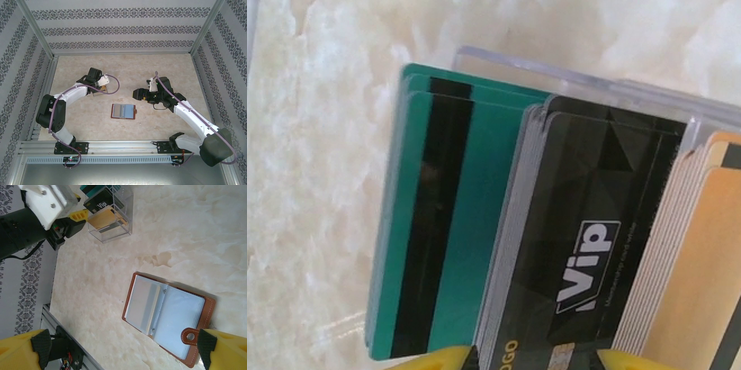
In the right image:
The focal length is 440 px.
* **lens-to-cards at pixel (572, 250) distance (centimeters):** 12.1
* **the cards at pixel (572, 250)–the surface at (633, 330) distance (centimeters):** 2.7
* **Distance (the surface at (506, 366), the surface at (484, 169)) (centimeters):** 5.8
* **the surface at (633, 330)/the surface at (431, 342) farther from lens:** surface at (431, 342)
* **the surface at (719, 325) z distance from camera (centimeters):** 11.2
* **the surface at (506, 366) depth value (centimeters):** 12.4
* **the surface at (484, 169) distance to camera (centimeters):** 13.3
